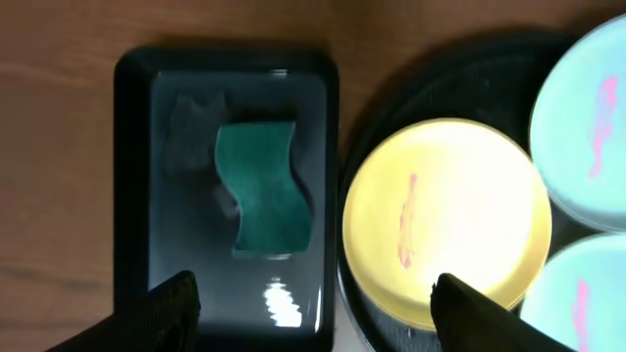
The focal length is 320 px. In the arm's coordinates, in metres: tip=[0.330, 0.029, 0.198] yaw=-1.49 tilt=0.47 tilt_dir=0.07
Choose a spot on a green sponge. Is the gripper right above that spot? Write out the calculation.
Green sponge: pixel (252, 143)
Going straight down, the gripper lands at: (311, 217)
Offset right in the picture ~ -0.051 m
Offset up in the picture ~ 0.062 m
Picture right, in the arm's axes = (cos(yaw), sin(yaw)) = (cos(-1.49), sin(-1.49)) = (0.081, -0.997)
Picture up, in the arm's axes = (-sin(yaw), cos(yaw)) = (0.997, 0.081)
Move = offset right * picture right + offset up * picture up = -0.051 * (0.081, -0.997) + 0.062 * (0.997, 0.081) = (0.058, 0.056) m
Target = tip + move = (0.330, 0.029) + (0.058, 0.056) = (0.388, 0.085) m
Distance to move = sqrt(0.058**2 + 0.056**2) = 0.081 m
Lined up (within 0.02 m)? 0.081 >= 0.02, so no
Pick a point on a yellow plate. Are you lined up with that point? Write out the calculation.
Yellow plate: pixel (446, 211)
Going straight down, the gripper lands at: (311, 217)
Offset right in the picture ~ 0.127 m
Offset up in the picture ~ 0.004 m
Picture right, in the arm's axes = (cos(yaw), sin(yaw)) = (cos(-1.49), sin(-1.49)) = (0.081, -0.997)
Picture up, in the arm's axes = (-sin(yaw), cos(yaw)) = (0.997, 0.081)
Move = offset right * picture right + offset up * picture up = 0.127 * (0.081, -0.997) + 0.004 * (0.997, 0.081) = (0.014, -0.126) m
Target = tip + move = (0.330, 0.029) + (0.014, -0.126) = (0.344, -0.097) m
Distance to move = sqrt(0.014**2 + (-0.126)**2) = 0.127 m
Lined up (within 0.02 m)? 0.127 >= 0.02, so no
